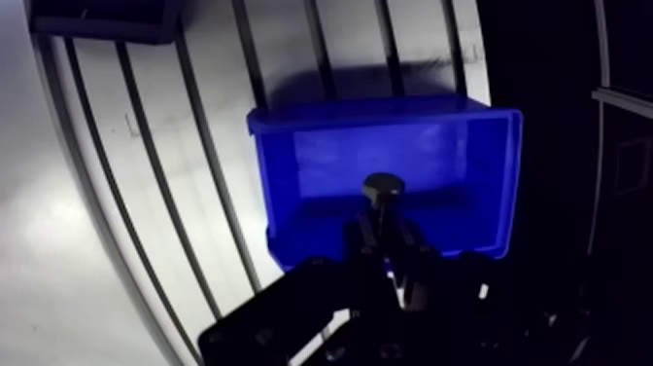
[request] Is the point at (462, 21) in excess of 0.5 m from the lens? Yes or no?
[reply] No.
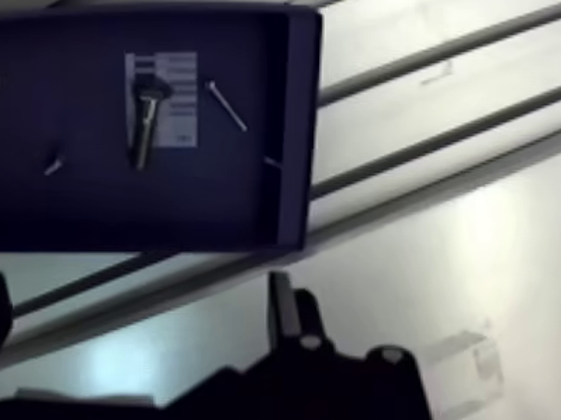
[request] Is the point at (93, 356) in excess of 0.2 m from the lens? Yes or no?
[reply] Yes.
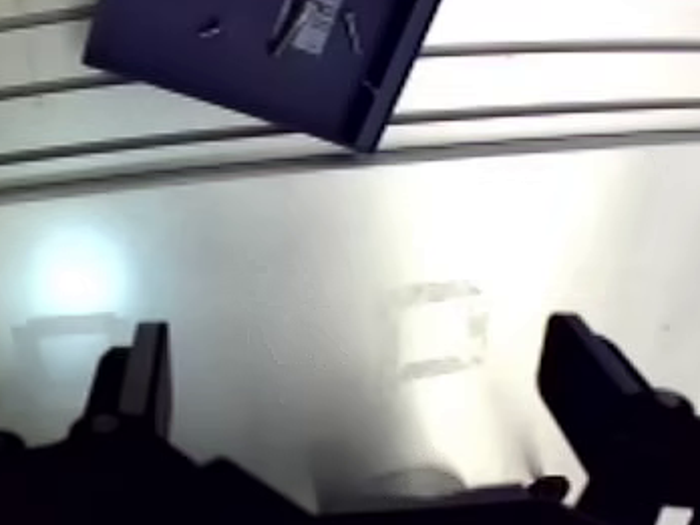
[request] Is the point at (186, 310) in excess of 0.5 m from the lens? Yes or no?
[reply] Yes.
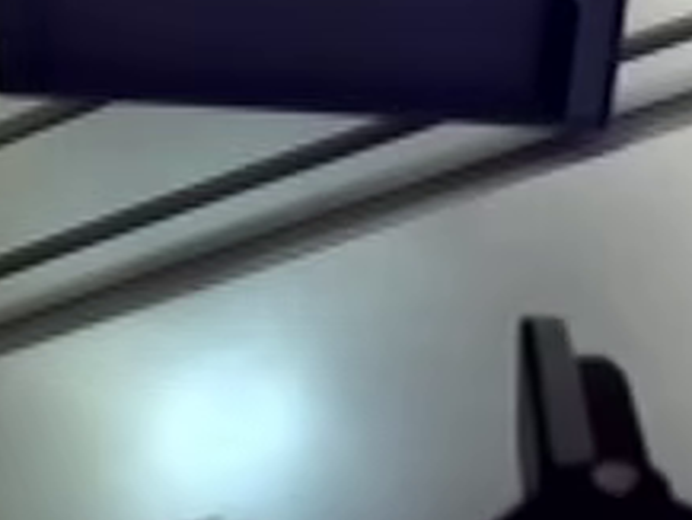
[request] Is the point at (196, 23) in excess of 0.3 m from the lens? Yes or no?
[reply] Yes.
